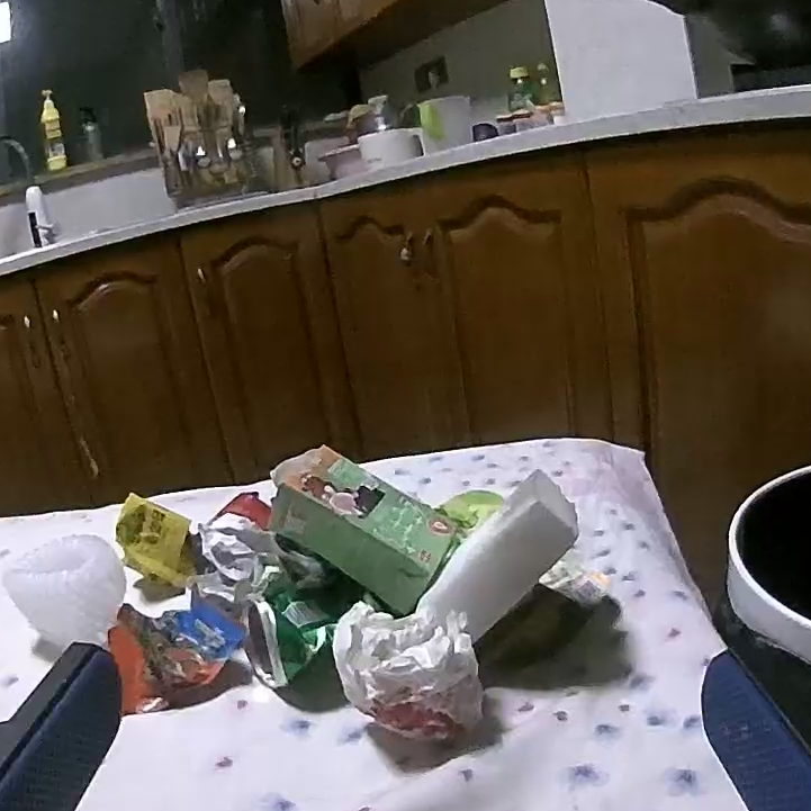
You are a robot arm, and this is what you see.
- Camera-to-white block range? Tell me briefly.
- Approximately 29.4 cm.
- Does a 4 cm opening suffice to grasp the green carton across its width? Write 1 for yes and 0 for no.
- 0
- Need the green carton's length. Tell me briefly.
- It's 9.3 cm long.
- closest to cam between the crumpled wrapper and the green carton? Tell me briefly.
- I'd say the crumpled wrapper.
